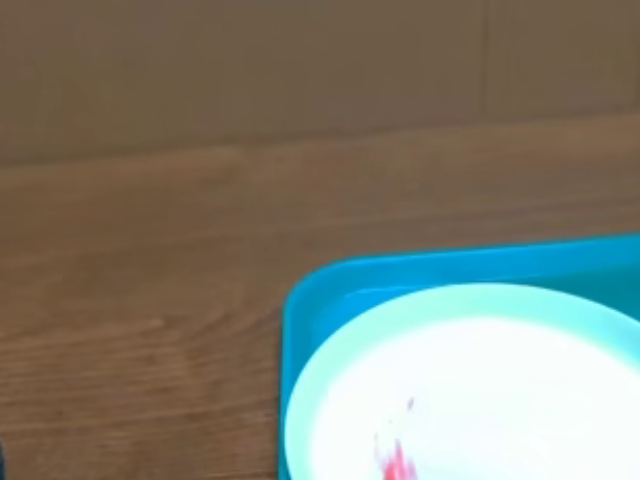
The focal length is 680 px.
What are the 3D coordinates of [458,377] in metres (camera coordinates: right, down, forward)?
(0.068, 0.067, 0.330)

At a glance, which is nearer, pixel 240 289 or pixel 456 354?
pixel 456 354

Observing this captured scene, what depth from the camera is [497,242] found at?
0.439 m

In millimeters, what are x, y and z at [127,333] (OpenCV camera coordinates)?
(-111, 54, 392)

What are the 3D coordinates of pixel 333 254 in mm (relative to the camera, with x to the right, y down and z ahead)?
(9, 9, 444)

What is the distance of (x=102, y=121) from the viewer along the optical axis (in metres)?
0.617

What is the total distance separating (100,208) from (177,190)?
61 millimetres

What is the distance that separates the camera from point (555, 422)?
0.302 metres

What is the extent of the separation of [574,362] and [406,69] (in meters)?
0.346

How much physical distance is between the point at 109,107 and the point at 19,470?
377mm

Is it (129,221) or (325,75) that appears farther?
(325,75)

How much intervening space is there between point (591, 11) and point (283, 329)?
0.418 meters

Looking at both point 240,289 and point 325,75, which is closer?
point 240,289

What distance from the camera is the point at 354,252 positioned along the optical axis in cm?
44.4

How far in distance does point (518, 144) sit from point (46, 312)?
15.20 inches

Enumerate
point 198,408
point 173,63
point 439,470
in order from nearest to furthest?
point 439,470 < point 198,408 < point 173,63

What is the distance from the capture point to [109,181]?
22.37 inches

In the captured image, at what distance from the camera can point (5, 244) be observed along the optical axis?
49.4 centimetres

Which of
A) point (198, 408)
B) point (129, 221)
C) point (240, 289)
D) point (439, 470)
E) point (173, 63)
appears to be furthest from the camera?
point (173, 63)

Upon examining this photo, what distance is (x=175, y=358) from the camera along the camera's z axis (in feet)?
1.216

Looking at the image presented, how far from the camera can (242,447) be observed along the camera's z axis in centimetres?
31.4

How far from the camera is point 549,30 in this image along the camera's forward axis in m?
0.583

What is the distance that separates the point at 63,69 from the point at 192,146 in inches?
5.08
